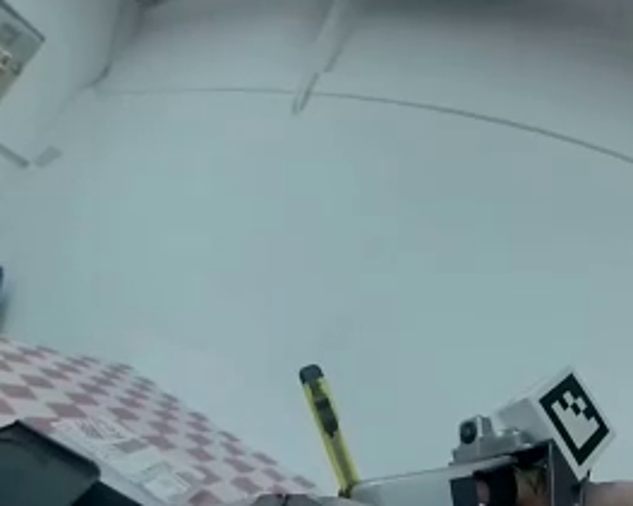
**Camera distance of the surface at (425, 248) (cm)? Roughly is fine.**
116cm

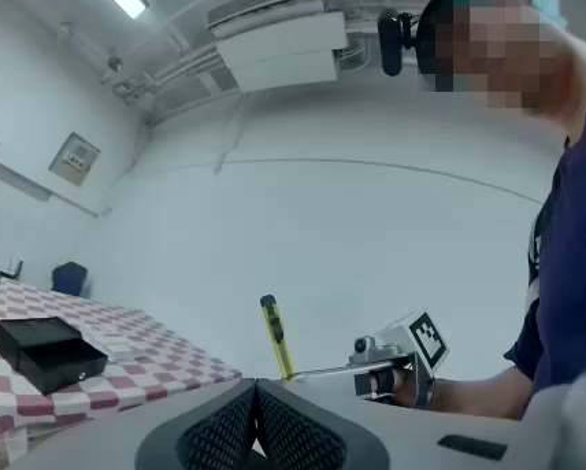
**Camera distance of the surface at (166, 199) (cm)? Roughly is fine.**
170cm

